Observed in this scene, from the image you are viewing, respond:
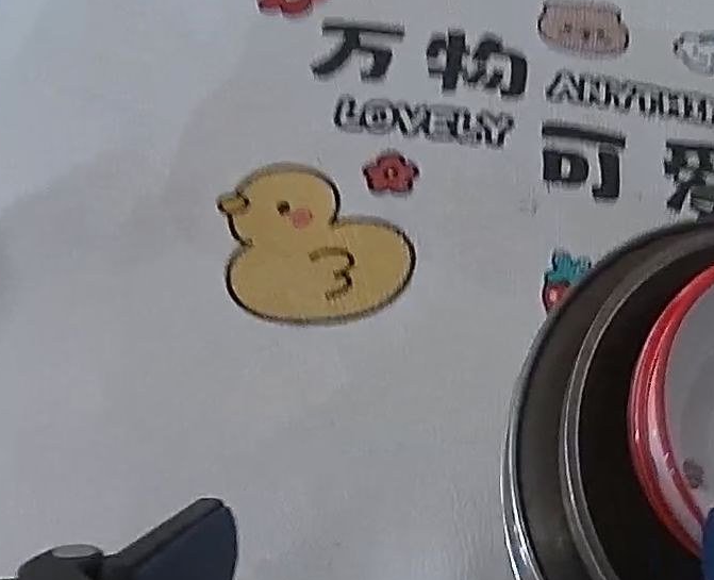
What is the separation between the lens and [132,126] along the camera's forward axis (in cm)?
29.5

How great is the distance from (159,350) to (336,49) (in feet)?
0.456

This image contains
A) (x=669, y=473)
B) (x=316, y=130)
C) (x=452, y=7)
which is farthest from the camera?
(x=452, y=7)

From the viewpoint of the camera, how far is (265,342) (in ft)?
0.829

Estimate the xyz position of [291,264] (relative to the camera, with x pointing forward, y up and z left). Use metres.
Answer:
(0.265, 0.008, 0.022)

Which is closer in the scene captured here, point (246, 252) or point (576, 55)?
point (246, 252)

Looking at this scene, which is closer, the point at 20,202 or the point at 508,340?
the point at 508,340

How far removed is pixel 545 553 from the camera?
0.185 m

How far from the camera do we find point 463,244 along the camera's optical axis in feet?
0.876

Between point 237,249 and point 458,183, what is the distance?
0.262ft

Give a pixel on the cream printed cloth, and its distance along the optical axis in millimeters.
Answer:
[121, 398], 246 millimeters

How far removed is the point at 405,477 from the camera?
0.231 m

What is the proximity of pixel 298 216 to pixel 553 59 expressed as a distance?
0.404ft

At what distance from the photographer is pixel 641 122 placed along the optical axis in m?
0.290

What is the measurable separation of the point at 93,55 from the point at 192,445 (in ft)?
0.572

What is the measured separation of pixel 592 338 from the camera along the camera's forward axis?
0.186 m

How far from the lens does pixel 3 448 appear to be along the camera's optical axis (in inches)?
9.39

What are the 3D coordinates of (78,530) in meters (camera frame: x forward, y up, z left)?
(0.226, -0.072, 0.087)
